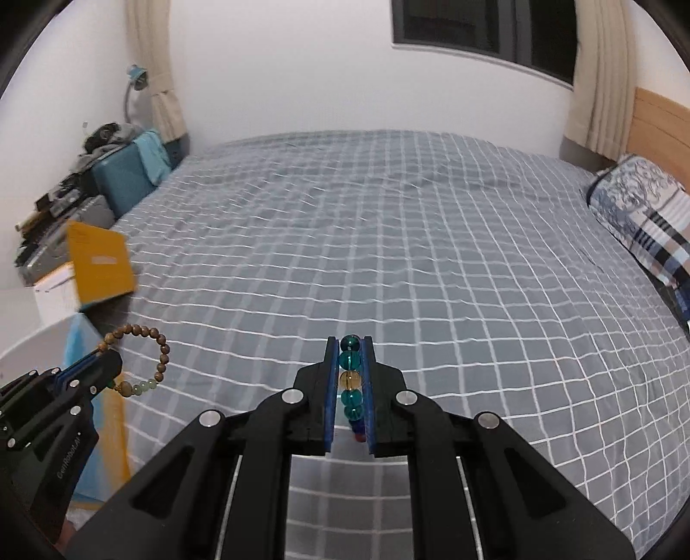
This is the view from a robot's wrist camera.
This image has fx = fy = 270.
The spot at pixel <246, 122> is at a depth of 37.1 in.
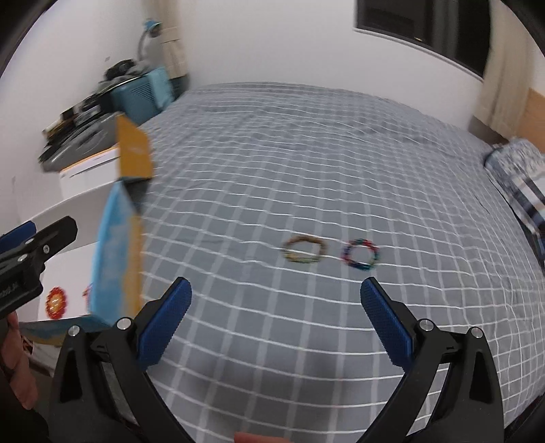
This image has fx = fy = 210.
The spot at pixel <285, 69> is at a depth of 35.6 in.
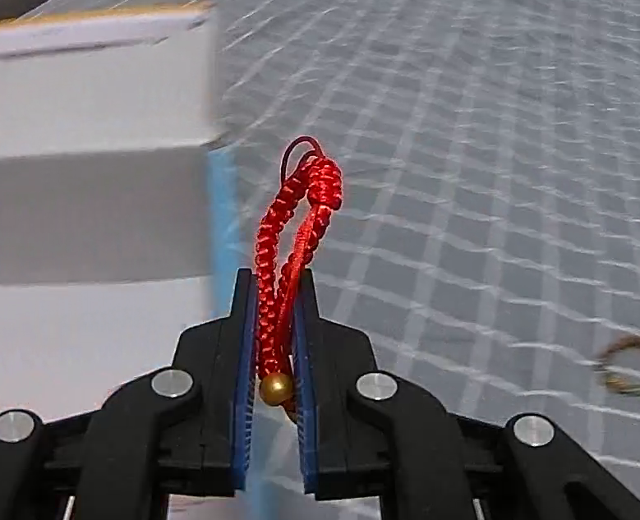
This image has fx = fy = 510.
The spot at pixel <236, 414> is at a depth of 2.9 in.
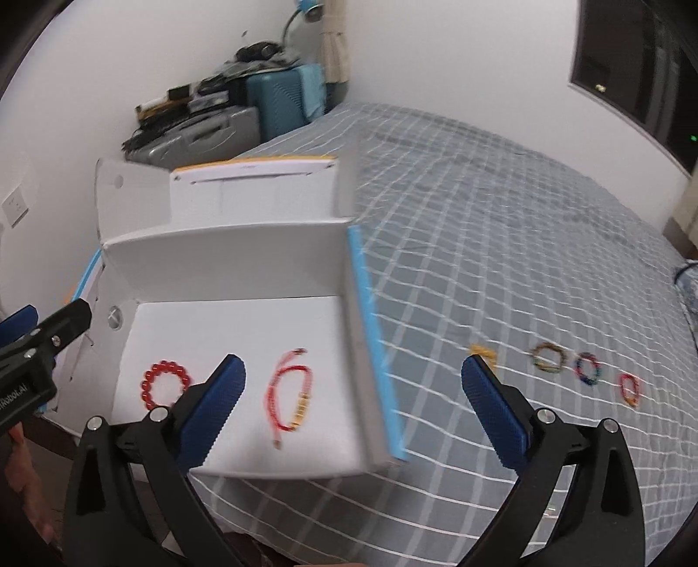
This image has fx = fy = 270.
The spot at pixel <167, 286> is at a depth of 12.1 in.
